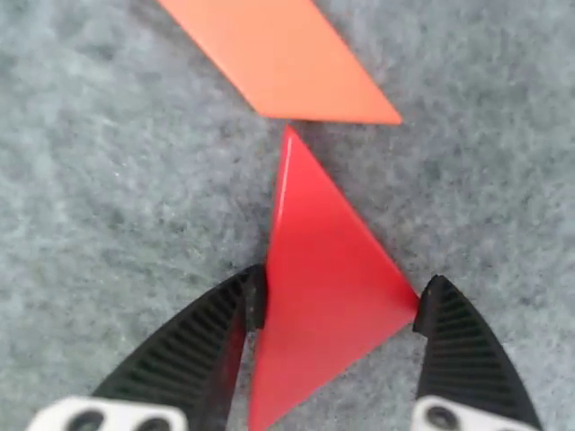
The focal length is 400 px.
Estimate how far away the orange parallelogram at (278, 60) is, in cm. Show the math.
Physical size ≈ 2.5 cm
Edge pixels: (242, 94), (325, 19)
Size in pixels = √((325 - 242)² + (94 - 19)²) = 112 px
Distance = focal length × physical size / size in pixels = 400 × 2.5 / 112 = 8.9 cm
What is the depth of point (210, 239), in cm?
11.5
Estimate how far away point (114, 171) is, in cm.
10.6
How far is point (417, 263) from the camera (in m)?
0.127
